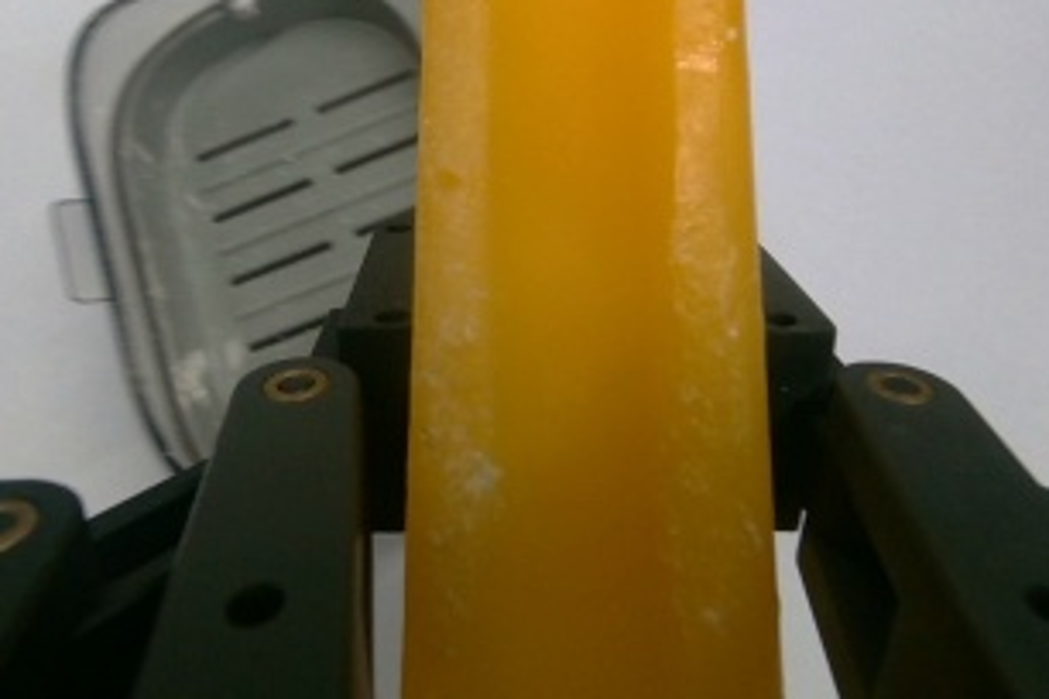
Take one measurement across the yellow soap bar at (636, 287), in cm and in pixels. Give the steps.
True span ≈ 3.4 cm
Opposite edges: (416, 287), (759, 287)
Span in the image = 759 - 416 = 343 px
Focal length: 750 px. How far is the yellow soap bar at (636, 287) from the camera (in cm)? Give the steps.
Distance from the camera = focal length × true span / span in the image = 750 × 3.4 / 343 = 7.4 cm
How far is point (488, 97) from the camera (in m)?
0.08
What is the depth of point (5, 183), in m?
0.20
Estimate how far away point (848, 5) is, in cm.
25.6
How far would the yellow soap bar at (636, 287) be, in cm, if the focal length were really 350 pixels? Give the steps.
Distance from the camera = focal length × true span / span in the image = 350 × 3.4 / 343 = 3.5 cm
